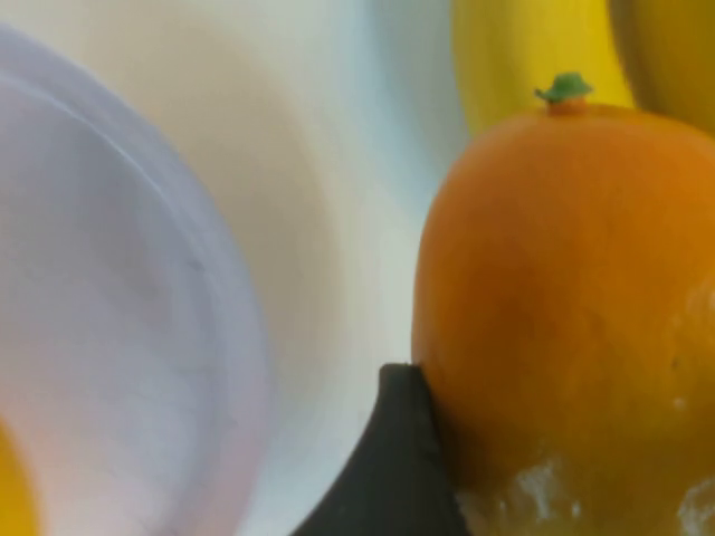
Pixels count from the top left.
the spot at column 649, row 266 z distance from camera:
8.4 cm.
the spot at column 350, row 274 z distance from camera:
19.2 cm.
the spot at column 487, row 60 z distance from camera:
15.7 cm.
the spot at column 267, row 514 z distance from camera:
20.4 cm.
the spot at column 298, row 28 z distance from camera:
17.9 cm.
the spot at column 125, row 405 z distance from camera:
19.3 cm.
